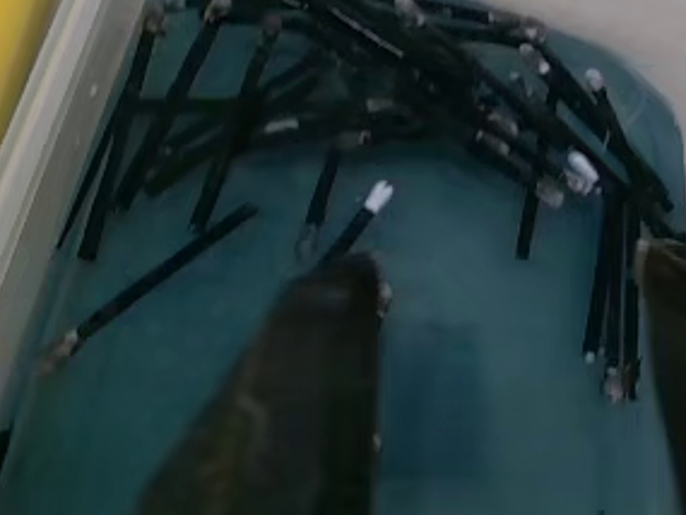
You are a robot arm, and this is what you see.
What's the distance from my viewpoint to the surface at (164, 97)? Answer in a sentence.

Measured from the camera, the surface at (164, 97) is 19.1 centimeters away.

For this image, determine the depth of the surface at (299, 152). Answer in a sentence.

The surface at (299, 152) lies at roughly 19.9 centimeters from the camera.

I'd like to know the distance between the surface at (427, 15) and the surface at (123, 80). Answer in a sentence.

The 3D distance between the surface at (427, 15) and the surface at (123, 80) comes to 7.2 centimeters.

